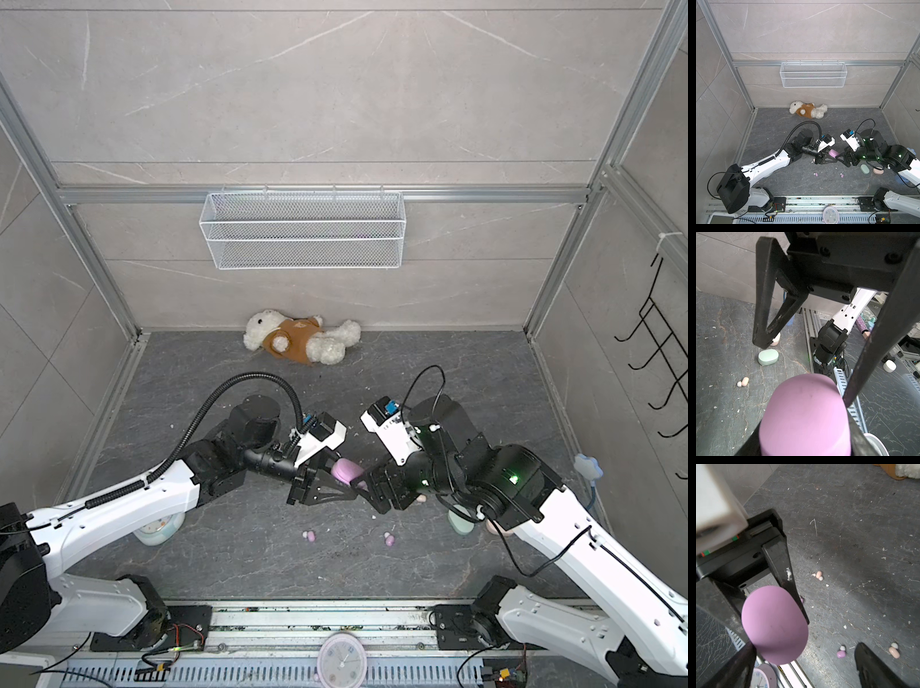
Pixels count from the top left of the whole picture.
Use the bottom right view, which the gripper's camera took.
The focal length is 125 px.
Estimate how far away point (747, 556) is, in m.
0.107
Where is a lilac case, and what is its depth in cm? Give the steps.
Location: (774, 625)
Opposite edges: (754, 590), (795, 659)
Size in pixels = √((795 − 754)² + (659 − 590)²) = 80 px
Physical size ≈ 6.0 cm
Depth = focal length × physical size / size in pixels = 125 × 6.0 / 80 = 9.4 cm
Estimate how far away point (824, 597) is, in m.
0.359
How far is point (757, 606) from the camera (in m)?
0.094
